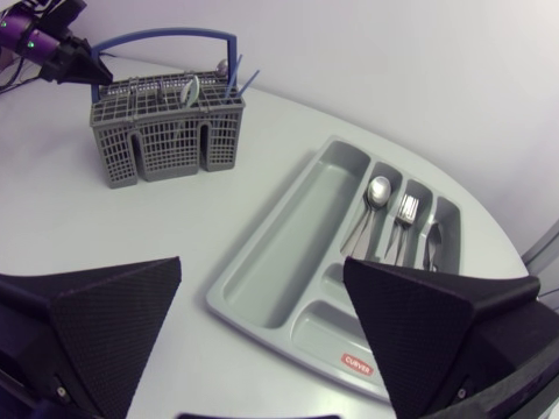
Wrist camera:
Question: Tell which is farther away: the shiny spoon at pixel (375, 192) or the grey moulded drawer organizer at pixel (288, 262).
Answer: The shiny spoon

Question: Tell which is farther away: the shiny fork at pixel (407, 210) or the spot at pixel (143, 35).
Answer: The shiny fork at pixel (407, 210)

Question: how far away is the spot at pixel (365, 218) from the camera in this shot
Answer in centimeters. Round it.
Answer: 40 cm

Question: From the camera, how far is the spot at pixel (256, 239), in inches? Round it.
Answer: 12 in

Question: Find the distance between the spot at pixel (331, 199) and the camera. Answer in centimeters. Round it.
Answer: 43 cm

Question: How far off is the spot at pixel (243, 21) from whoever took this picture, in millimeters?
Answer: 549 mm

